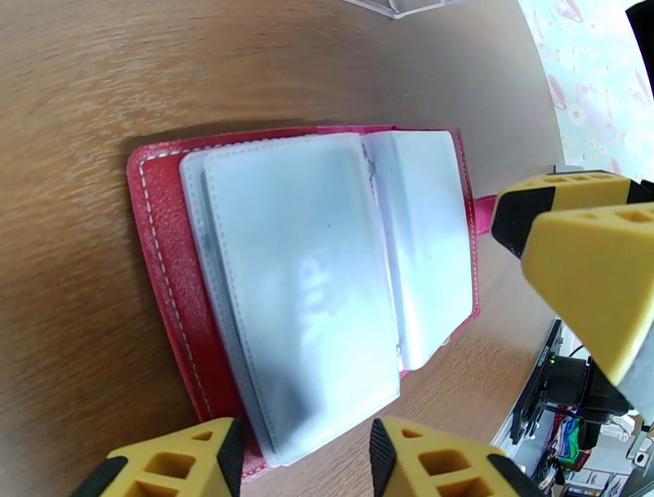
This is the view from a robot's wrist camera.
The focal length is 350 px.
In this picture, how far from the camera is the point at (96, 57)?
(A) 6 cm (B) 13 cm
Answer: A
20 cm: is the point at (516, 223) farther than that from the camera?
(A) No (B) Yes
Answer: A
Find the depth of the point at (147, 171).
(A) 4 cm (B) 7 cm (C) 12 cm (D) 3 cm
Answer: B
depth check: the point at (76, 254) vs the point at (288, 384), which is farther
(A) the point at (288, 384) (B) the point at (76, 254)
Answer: A
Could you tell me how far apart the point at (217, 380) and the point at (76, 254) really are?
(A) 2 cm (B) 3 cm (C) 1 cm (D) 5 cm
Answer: D
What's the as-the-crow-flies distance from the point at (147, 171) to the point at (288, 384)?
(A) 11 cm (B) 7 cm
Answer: B
